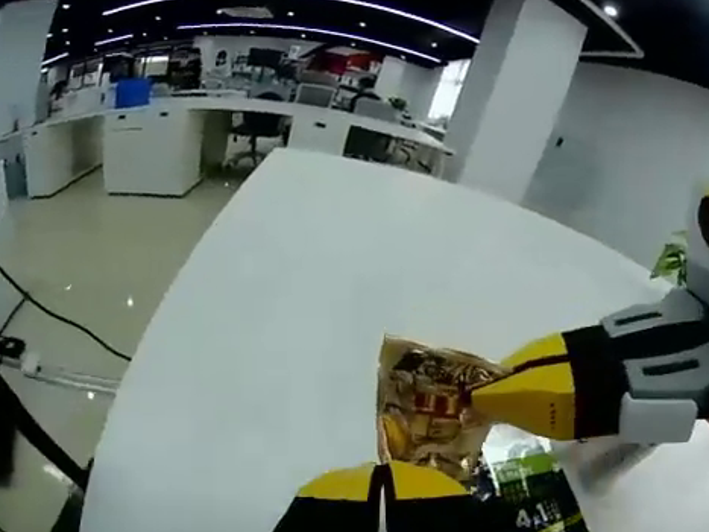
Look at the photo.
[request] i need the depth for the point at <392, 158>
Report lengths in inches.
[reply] Approximately 118.8 in.
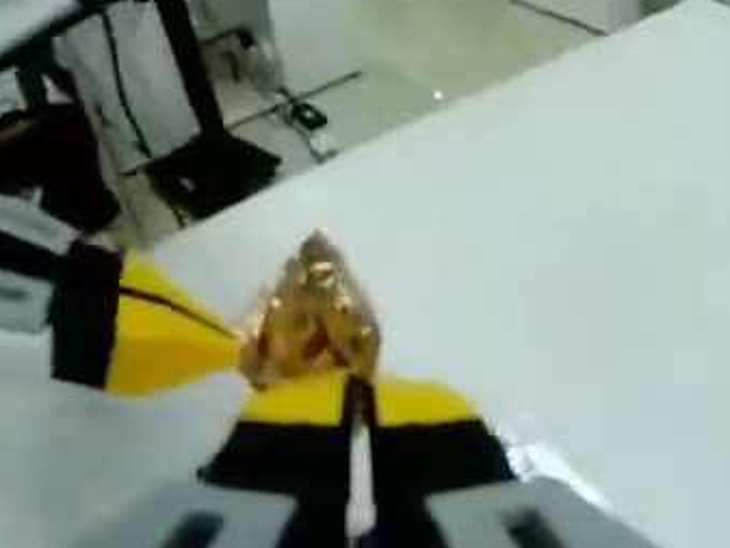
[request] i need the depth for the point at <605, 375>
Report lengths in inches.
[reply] Approximately 8.3 in.
